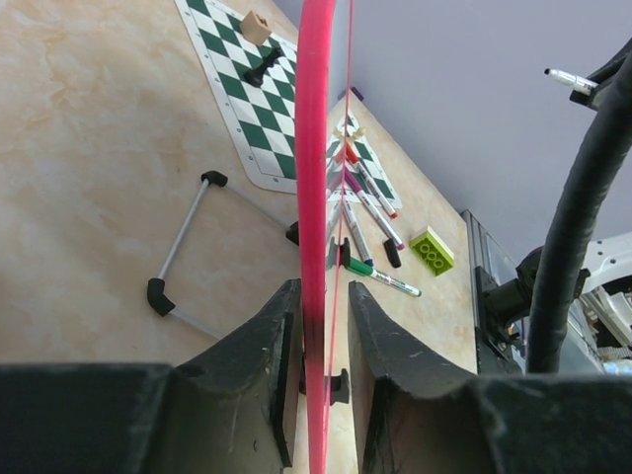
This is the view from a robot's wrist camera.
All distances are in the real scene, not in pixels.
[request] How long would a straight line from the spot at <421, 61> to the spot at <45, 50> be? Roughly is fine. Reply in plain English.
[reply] The direct distance between the spot at <421, 61> and the spot at <45, 50> works out to 27 inches.
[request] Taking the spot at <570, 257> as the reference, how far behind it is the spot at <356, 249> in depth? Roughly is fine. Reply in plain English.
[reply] From the viewpoint, the spot at <356, 249> is farther than the spot at <570, 257> by approximately 17 inches.
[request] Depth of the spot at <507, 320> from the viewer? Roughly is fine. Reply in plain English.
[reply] Along the camera's viewing axis, the spot at <507, 320> is 27 inches out.
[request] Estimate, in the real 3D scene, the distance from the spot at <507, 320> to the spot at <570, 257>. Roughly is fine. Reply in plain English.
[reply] Straight-line distance, the spot at <507, 320> to the spot at <570, 257>: 26 inches.
